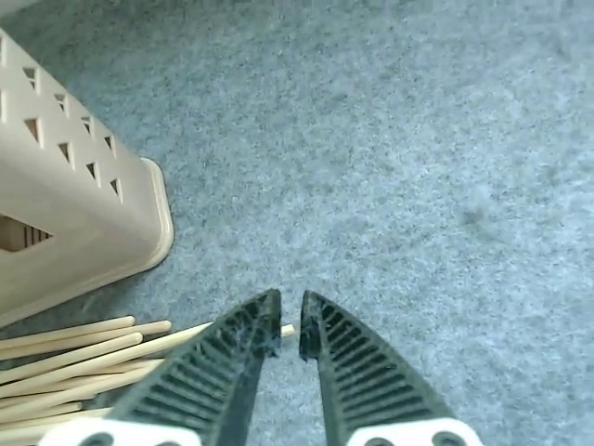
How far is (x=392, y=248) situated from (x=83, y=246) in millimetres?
146

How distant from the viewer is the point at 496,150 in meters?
0.21

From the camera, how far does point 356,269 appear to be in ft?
0.67

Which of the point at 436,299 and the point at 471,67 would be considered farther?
the point at 471,67

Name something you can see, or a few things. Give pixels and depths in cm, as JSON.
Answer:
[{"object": "basket", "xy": [65, 205], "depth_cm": 16.8}]

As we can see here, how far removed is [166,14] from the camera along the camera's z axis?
308 mm

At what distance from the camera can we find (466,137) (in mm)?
219

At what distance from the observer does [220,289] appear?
0.712ft

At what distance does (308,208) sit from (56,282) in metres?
0.14

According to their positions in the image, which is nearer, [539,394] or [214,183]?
[539,394]

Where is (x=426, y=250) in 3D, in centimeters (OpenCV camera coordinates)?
(5.7, 1.3, 20.1)

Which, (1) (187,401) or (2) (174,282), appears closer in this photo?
(1) (187,401)

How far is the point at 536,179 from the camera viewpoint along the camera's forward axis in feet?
0.66

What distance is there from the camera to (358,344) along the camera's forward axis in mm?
103

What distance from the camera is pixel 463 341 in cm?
18.0

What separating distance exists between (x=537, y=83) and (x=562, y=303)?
11.8 centimetres

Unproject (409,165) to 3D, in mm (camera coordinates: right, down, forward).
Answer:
(54, -30, 220)

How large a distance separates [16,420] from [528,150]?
291mm
